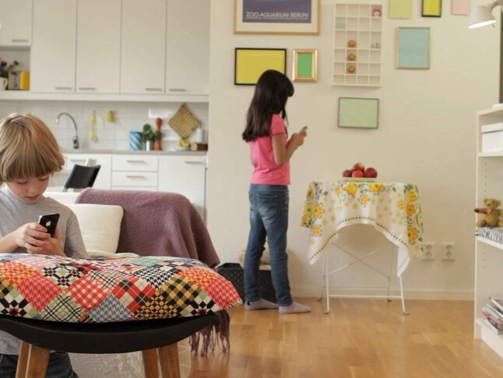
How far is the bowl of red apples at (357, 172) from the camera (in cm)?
427.1
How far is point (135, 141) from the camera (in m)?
6.691
